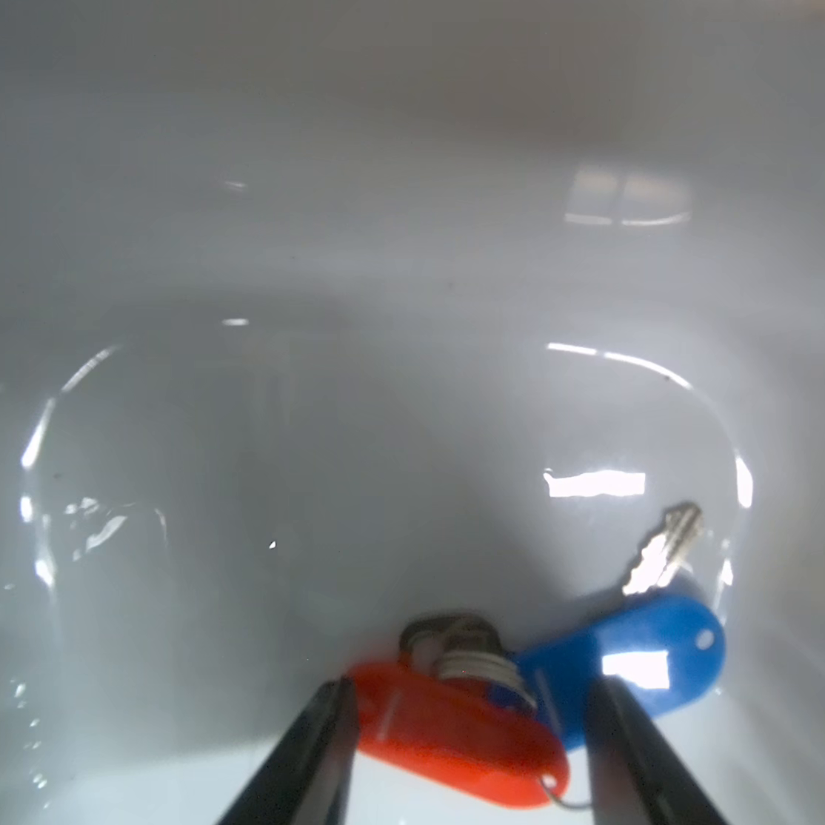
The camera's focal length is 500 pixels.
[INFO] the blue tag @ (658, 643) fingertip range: 3.6 cm.
